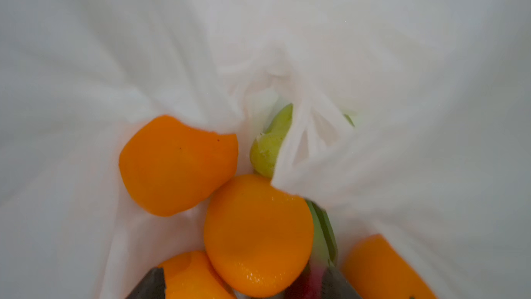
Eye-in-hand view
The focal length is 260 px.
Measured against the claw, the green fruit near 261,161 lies right.
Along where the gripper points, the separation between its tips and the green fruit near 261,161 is 8cm.
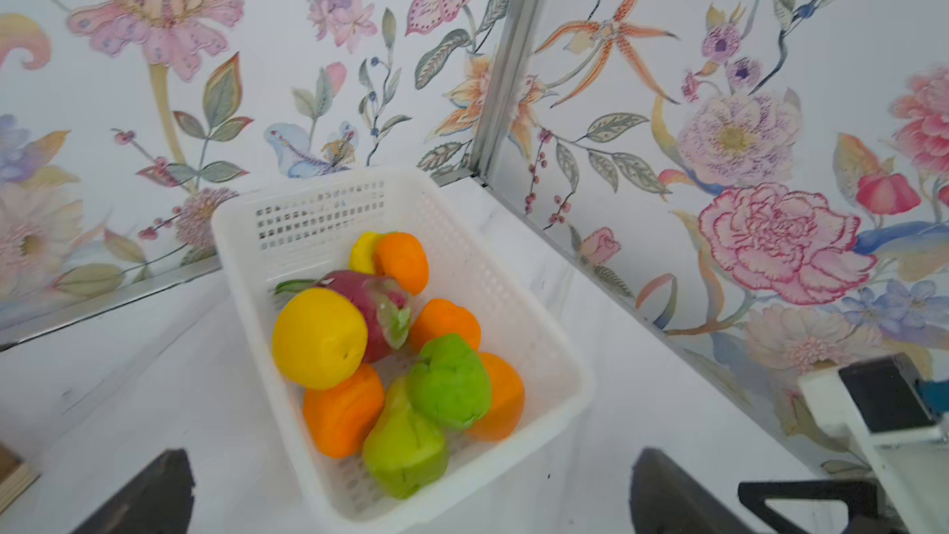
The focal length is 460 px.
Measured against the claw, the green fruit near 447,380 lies right.
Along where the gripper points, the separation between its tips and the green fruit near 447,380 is 21cm.
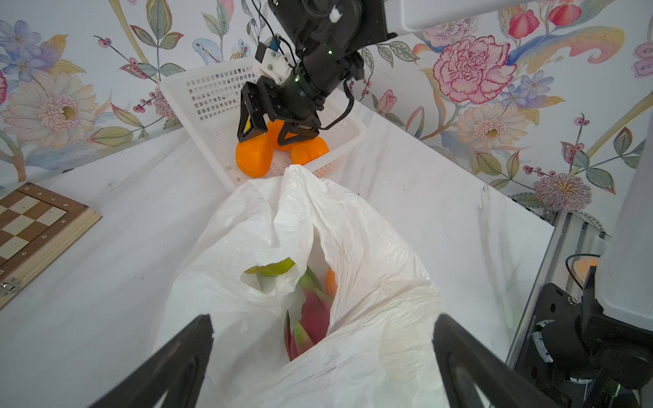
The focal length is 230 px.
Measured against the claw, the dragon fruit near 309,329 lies left.
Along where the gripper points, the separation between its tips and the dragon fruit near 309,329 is 10cm.
